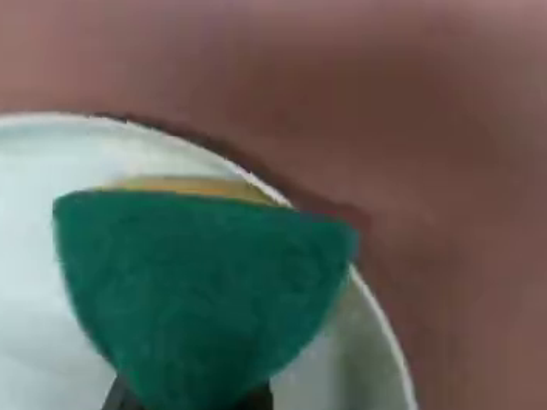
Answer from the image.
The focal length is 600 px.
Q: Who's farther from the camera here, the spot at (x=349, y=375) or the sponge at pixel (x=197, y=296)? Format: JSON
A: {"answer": "spot at (x=349, y=375)"}
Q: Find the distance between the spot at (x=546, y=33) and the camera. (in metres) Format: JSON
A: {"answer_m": 0.140}
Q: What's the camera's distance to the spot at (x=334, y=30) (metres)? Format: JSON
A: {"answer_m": 0.146}
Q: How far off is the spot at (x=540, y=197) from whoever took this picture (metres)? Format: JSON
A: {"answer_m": 0.152}
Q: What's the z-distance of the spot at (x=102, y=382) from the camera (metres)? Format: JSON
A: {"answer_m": 0.187}
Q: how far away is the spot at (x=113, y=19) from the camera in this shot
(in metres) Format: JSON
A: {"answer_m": 0.152}
